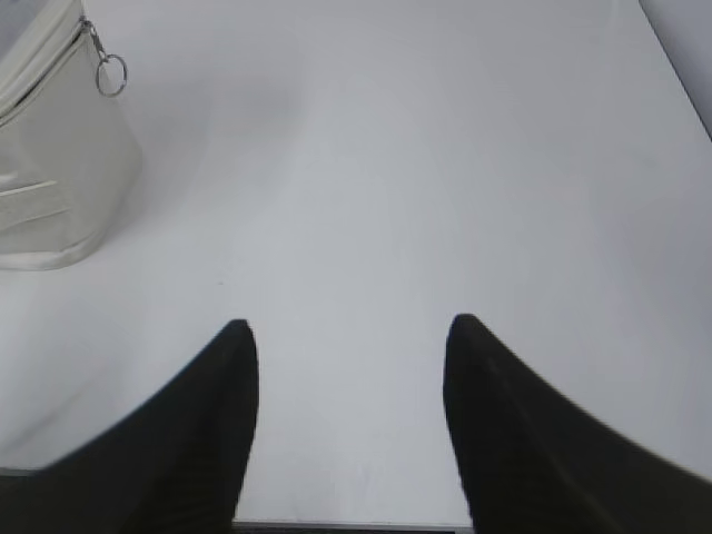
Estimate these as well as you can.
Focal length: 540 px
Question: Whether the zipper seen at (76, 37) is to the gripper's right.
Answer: no

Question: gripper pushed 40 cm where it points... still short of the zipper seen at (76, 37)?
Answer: no

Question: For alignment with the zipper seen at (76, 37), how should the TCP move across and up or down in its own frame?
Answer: left by 16.7 cm / up by 5.0 cm

